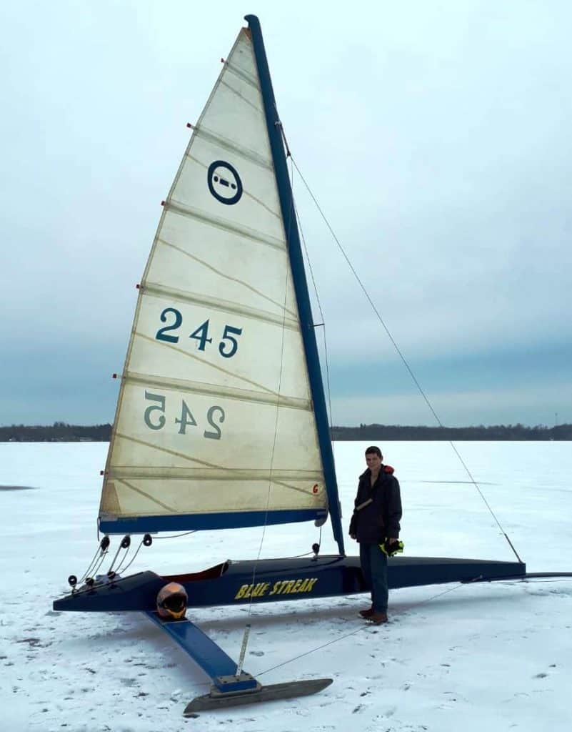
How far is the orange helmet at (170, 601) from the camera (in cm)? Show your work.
Edge pixels: (172, 582), (172, 620)
Physical size ≈ 23.6 cm
Size in the image = 620 − 582 = 38 px
Focal length ≈ 660 px
Distance = focal length × physical size / size in the image = 660 × 23.6 / 38 = 409.9 cm
